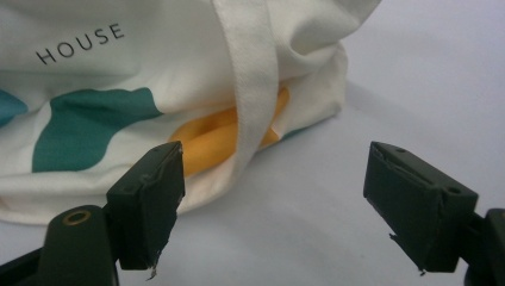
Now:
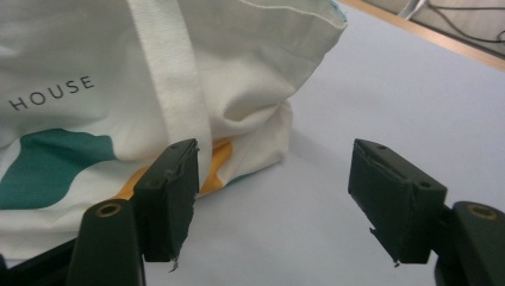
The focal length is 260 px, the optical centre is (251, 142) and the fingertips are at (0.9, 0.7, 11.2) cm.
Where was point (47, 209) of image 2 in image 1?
[85, 171]
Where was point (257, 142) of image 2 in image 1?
[312, 91]
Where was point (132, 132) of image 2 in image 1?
[174, 80]
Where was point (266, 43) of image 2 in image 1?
out of view
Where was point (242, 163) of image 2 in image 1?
[296, 116]
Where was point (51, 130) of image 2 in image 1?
[81, 91]
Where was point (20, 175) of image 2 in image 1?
[54, 140]
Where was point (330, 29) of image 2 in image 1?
out of view
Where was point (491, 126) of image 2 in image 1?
out of view
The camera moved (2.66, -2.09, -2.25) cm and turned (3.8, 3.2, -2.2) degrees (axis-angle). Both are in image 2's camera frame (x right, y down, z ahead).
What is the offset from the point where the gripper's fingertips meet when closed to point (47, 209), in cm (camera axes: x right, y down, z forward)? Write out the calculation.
Match in image 1: (85, 171)
Lens distortion: small
With the camera's turn undone = (85, 171) rotated by (-3.8, -3.2, 2.2) degrees = (61, 183)
Disparity in y = 183 - 209 = -26 px
Pixels from centre = 183 - 142 = 41 px
Depth = (focal length * move down - pixels from centre * move ahead) / disparity = (260 * (-2.09) - 41 * (-2.25)) / (-26) = (-543.4 - (-92.25)) / (-26) = -451.15 / (-26) = 17.4 cm
Right of the camera ≈ -13.9 cm
Down from the camera ≈ 4.5 cm
Offset = (right, down, depth) - fingertips = (-13.9, 4.5, 17.4) - (0.9, 0.7, 11.2) = (-14.8, 3.8, 6.2) cm
Between the fingers? no
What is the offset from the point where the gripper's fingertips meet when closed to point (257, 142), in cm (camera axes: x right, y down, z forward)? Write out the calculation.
Match in image 1: (312, 91)
Lens distortion: small
With the camera's turn undone = (312, 91) rotated by (-3.8, -3.2, 2.2) degrees = (298, 111)
Disparity in x = 298 - 257 = 41 px
Pixels from centre = 298 - 251 = 47 px
Depth = (focal length * move right - pixels from centre * move ahead) / disparity = (260 * 2.66 - 47 * (-2.25)) / 41 = (691.6 - (-105.75)) / 41 = 797.35 / 41 = 19.4 cm
Right of the camera = (x - centre x) * depth / focal length = (257 - 251) * 19.4 / 260 = 0.4 cm
Down from the camera = (y - centre y) * depth / focal length = (142 - 142) * 19.4 / 260 = 0.0 cm
Offset = (right, down, depth) - fingertips = (0.4, 0.0, 19.4) - (0.9, 0.7, 11.2) = (-0.5, -0.7, 8.2) cm
Between the fingers? no
